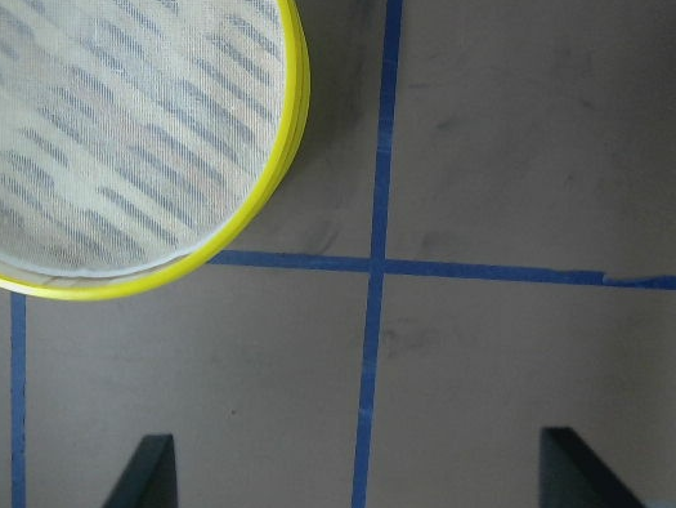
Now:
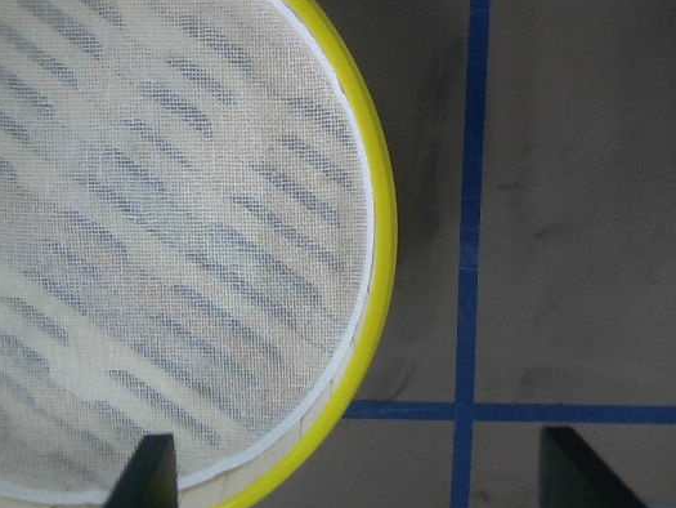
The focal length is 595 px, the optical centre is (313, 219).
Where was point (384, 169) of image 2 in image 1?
[295, 31]
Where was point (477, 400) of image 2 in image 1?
[387, 256]
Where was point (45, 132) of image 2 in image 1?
[56, 5]
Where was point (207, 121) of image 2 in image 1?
[175, 1]
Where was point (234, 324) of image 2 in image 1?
[190, 155]
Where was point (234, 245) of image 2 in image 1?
[192, 95]
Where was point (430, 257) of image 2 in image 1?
[354, 140]
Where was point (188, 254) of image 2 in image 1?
[158, 101]
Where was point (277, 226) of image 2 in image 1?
[223, 82]
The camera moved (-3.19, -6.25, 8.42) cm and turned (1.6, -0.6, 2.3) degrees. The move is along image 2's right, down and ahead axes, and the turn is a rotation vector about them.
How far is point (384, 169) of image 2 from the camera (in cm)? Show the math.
Same point in image 1: (295, 31)
Lens distortion: small
With the camera's turn undone = (295, 31) rotated by (-1.6, 0.6, -2.3) degrees = (294, 50)
Shift in y = 50 - 169 = -119 px
Pixels from centre = 50 - 219 = -169 px
Depth = (focal length · move down - pixels from centre · move ahead) / shift = (595 · (-6.25) - (-169) · 8.42) / (-119) = (-3718.75 - (-1422.98)) / (-119) = -2295.77 / (-119) = 19.3 cm
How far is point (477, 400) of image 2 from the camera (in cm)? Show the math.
Same point in image 1: (387, 256)
Lens distortion: small
With the camera's turn undone = (387, 256) rotated by (-1.6, 0.6, -2.3) degrees = (395, 270)
Shift in y = 270 - 400 = -130 px
Pixels from centre = 270 - 219 = 51 px
Depth = (focal length · move down - pixels from centre · move ahead) / shift = (595 · (-6.25) - 51 · 8.42) / (-130) = (-3718.75 - 429.42) / (-130) = -4148.17 / (-130) = 31.9 cm
